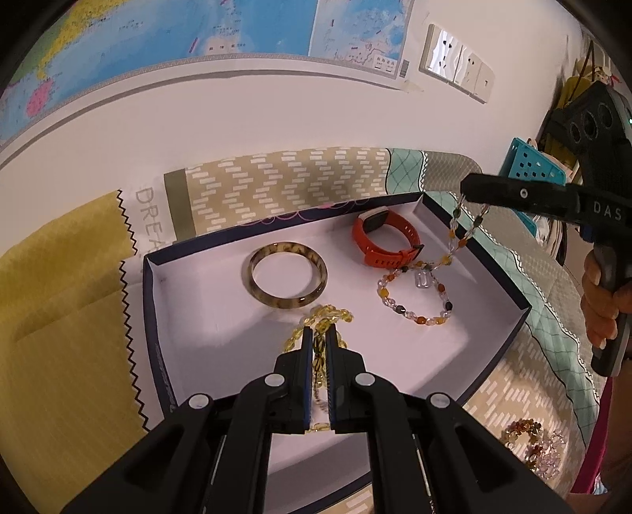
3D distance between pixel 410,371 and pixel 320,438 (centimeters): 7.8
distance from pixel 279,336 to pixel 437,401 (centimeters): 11.3
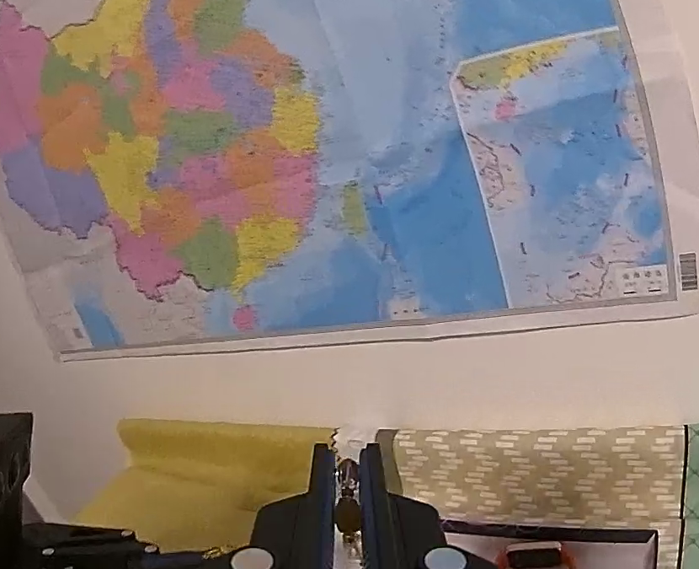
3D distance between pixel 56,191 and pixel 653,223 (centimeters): 69.9
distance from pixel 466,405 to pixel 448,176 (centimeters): 20.8
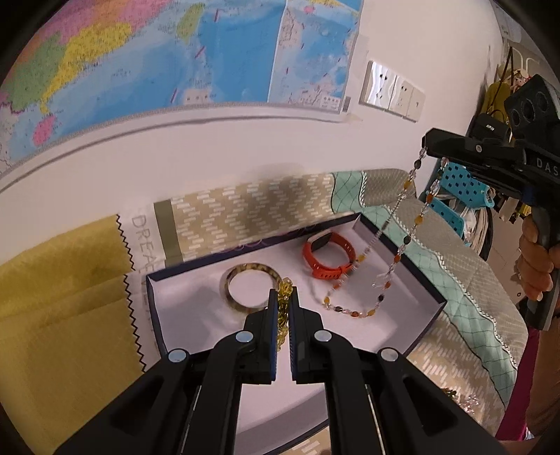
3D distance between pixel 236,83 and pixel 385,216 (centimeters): 32.8
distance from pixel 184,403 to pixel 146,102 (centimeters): 25.1
